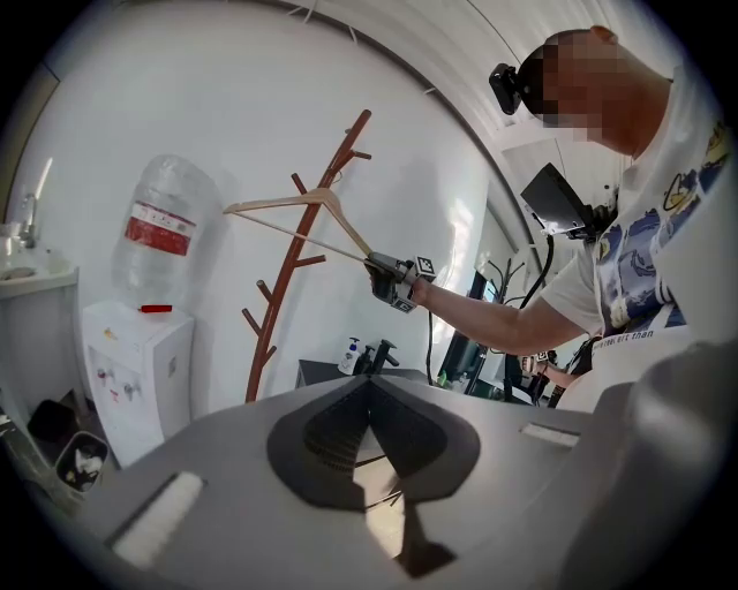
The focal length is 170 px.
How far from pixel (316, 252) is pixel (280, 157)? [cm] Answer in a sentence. Pixel (280, 157) and pixel (316, 252) sit about 43.0 centimetres from each other.
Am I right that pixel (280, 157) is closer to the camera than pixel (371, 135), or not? Yes
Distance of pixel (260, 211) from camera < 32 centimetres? No
